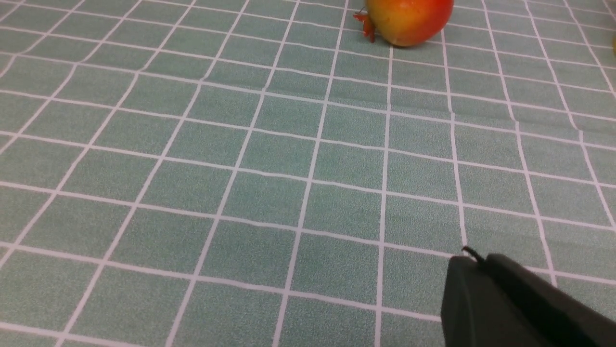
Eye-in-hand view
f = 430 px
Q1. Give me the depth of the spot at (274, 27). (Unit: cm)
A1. Close to 40.6 centimetres.

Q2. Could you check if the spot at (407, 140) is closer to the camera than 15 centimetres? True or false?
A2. false

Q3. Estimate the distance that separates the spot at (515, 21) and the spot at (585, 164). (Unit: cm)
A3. ~20.5 centimetres

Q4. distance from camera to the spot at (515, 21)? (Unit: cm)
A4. 44.9 centimetres.

